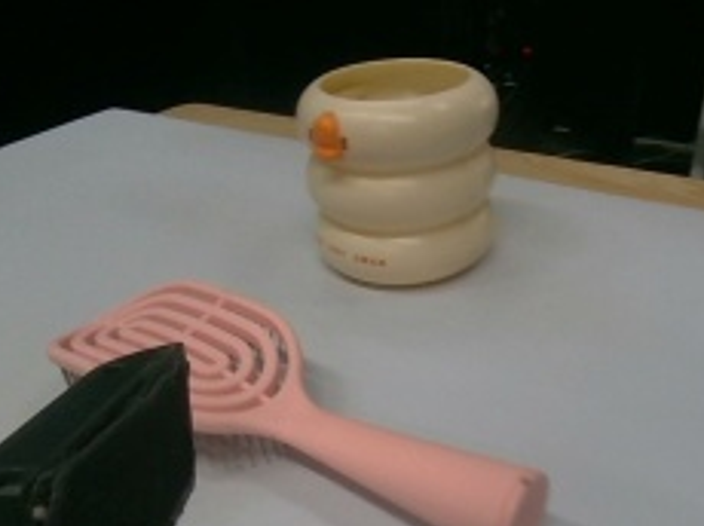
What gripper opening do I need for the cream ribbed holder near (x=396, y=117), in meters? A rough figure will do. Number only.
0.10
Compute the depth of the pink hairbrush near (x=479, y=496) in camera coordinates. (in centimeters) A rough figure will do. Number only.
20
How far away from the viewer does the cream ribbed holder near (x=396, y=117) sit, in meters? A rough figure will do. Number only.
0.31
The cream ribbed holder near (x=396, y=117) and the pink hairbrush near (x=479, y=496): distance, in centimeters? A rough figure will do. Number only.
19
